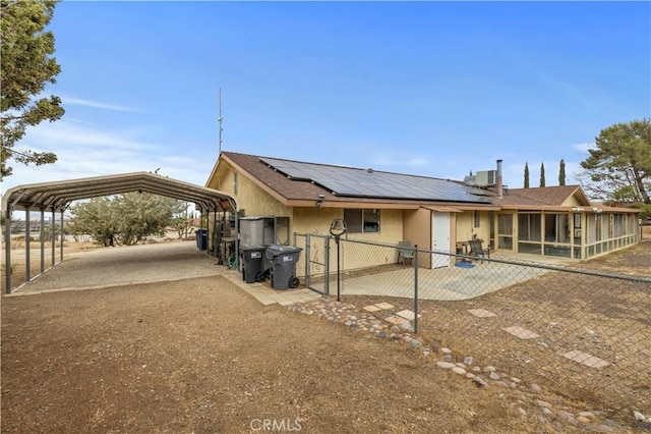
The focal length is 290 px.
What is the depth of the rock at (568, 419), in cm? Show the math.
Edges: (556, 413), (577, 421)
Real span ≈ 20.4 cm
Apparent span = √((577 − 556)² + (421 − 413)²) = 22 px
Distance = focal length × real span ÷ apparent span = 290 × 20.4 ÷ 22 = 268.9 cm
